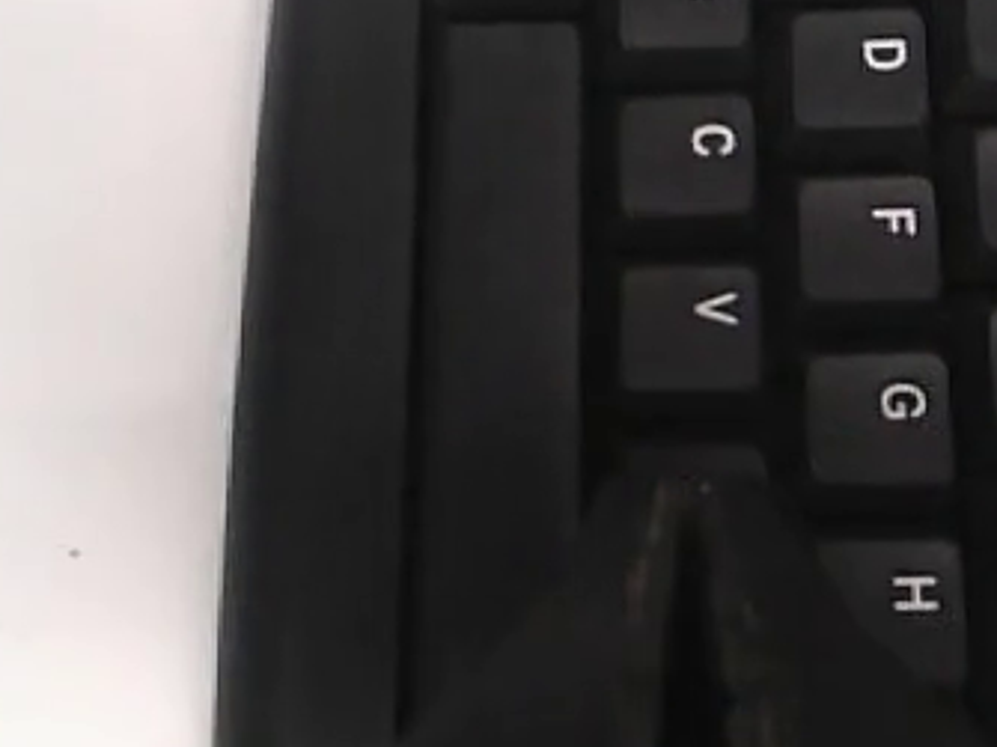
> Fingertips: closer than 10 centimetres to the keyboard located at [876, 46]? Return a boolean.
True
